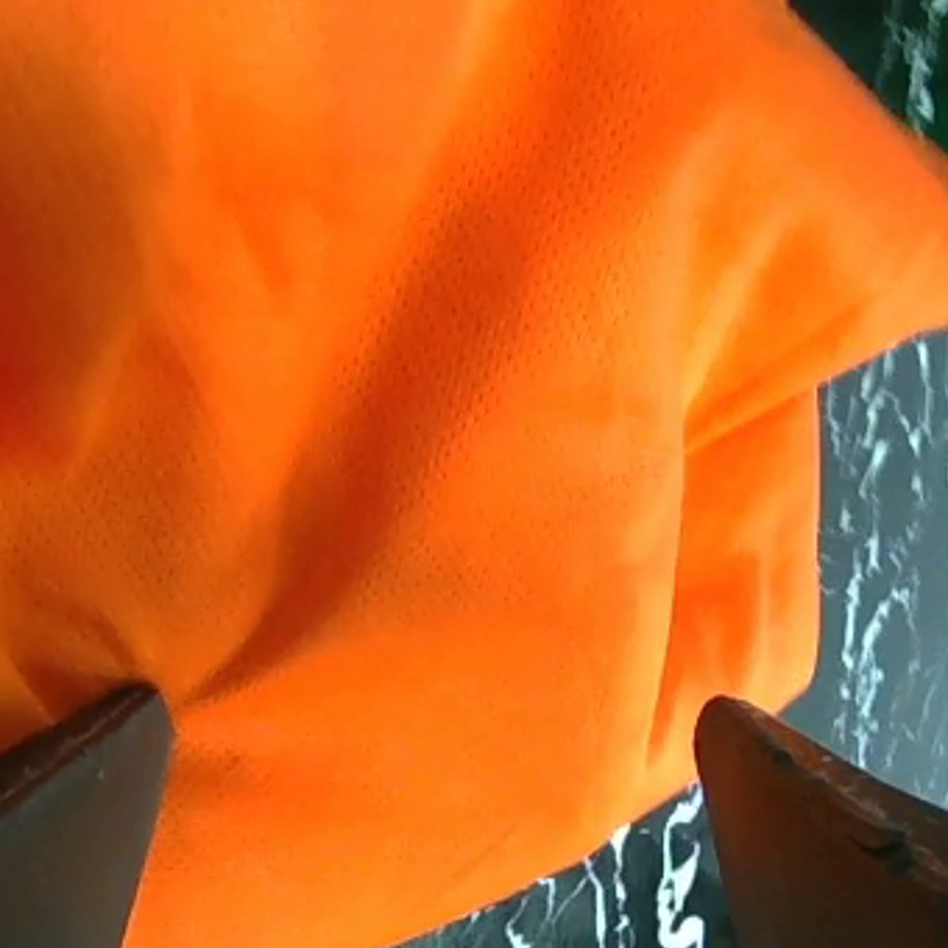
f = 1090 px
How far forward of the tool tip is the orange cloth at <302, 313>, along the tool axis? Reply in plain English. Close to 26 mm.
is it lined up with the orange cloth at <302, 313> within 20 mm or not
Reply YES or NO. NO
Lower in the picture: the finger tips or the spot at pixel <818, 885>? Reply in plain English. In the picture, the spot at pixel <818, 885> appears lower than the finger tips.
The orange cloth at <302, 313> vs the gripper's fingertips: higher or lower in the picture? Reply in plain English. The orange cloth at <302, 313> is higher in the picture.
